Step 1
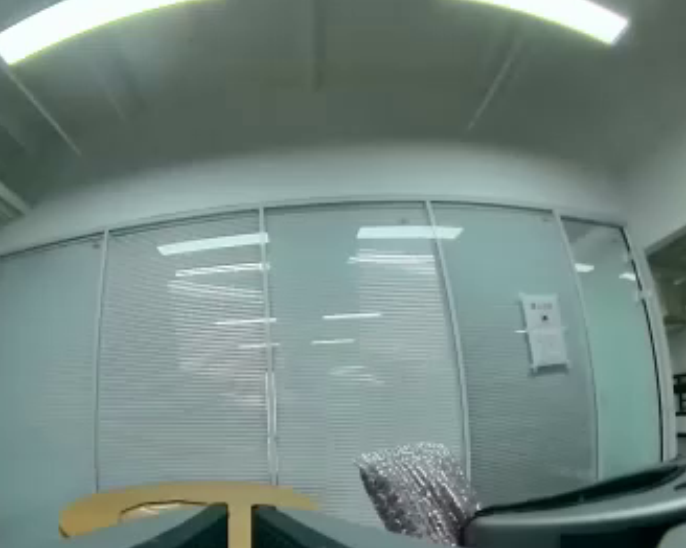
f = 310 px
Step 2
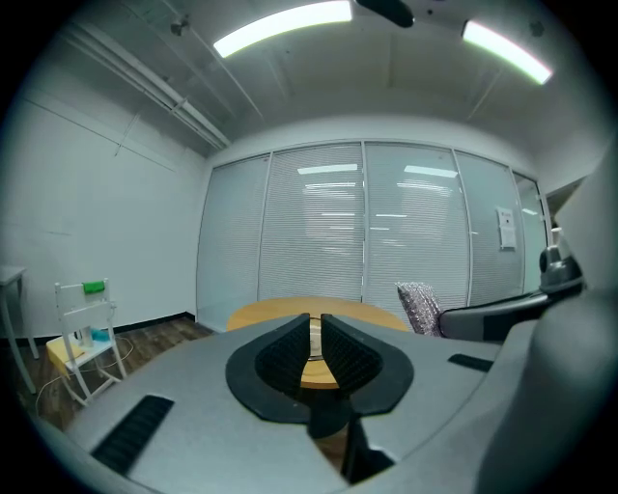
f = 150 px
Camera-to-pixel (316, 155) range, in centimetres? 151
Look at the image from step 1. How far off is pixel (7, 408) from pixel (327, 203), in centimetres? 263
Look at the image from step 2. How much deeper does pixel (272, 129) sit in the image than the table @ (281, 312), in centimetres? 86
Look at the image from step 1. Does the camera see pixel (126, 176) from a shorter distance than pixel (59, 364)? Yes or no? no
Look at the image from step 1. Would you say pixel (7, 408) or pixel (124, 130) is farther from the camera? pixel (124, 130)
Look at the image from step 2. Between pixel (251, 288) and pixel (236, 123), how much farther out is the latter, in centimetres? 44
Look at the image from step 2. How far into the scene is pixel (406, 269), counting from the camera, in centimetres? 118
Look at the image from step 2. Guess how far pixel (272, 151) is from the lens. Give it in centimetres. 164
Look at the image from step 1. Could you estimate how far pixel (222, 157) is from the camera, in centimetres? 222
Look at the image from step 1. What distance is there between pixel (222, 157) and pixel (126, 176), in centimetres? 76
